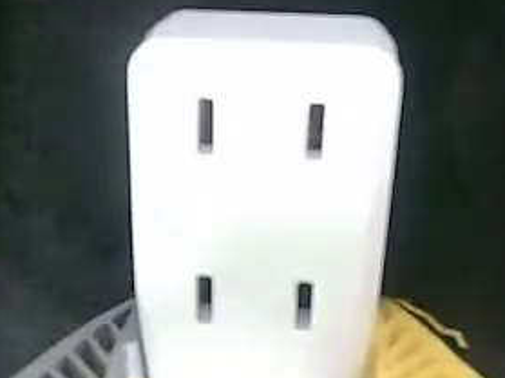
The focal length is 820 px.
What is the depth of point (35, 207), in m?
0.113
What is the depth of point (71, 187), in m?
0.111
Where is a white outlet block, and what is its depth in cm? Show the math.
Pixel: (263, 116)
Edges: (133, 222), (386, 222)
Size in the image = 386 − 133 = 253 px
Physical size ≈ 2.9 cm
Depth = focal length × physical size ÷ size in the image = 820 × 2.9 ÷ 253 = 9.4 cm
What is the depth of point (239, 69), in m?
0.086
